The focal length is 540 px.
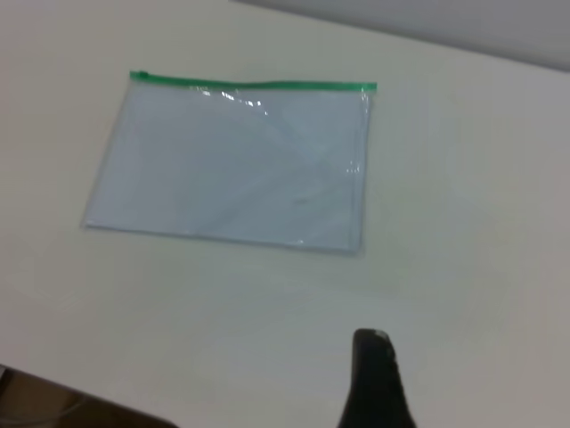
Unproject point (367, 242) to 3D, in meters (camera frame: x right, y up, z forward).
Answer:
(0.097, -0.027, 0.603)

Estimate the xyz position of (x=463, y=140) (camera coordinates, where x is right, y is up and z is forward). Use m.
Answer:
(0.226, 0.096, 0.672)

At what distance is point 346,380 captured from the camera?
0.53 metres

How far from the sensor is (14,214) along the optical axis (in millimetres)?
627

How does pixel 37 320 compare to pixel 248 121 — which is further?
pixel 248 121

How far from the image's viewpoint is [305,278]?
1.910 ft

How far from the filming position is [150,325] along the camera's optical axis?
0.56 metres

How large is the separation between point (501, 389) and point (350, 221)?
0.23 metres

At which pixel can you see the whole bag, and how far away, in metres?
(235, 160), 0.660 metres

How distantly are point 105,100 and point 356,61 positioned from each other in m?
0.34

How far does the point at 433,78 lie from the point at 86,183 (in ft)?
1.52

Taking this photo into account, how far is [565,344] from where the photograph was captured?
1.784 ft

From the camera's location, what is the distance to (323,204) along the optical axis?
0.63m

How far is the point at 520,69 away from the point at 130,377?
0.62 meters

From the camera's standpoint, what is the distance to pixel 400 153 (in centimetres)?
66.4

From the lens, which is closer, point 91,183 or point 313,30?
point 91,183

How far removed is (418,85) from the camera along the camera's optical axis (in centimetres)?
71.9

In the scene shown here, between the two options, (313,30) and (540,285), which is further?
(313,30)
